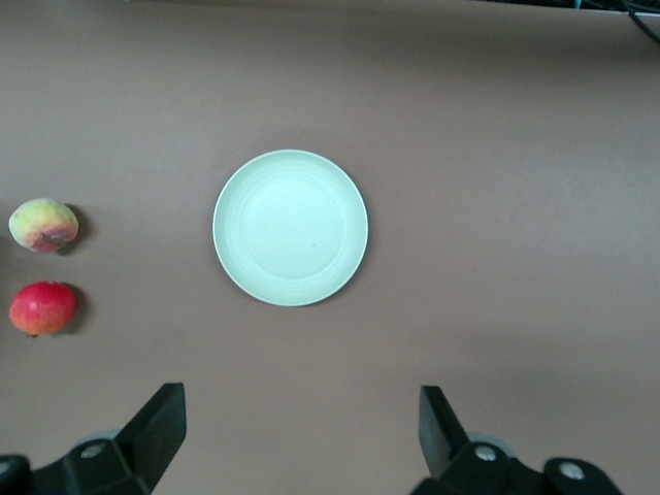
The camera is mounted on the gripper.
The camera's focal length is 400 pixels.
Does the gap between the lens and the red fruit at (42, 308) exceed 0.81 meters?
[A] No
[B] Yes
[A] No
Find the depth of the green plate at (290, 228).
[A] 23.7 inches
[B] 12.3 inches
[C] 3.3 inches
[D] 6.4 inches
[A] 23.7 inches
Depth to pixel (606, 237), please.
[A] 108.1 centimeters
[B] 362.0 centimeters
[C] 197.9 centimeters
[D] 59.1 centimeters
[D] 59.1 centimeters
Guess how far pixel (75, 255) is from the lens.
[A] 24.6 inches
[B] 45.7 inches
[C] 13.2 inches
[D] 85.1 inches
[A] 24.6 inches
